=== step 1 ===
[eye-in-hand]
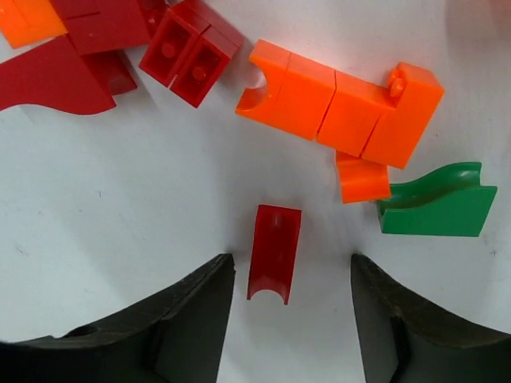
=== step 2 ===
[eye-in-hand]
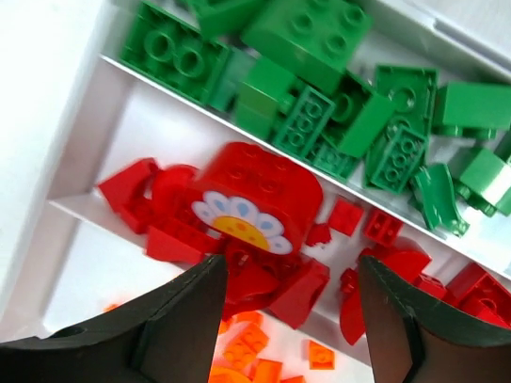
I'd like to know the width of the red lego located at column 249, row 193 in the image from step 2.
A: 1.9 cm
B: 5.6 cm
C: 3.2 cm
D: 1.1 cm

B

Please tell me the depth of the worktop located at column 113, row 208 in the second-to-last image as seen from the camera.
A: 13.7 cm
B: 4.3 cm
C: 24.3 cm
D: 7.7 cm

A

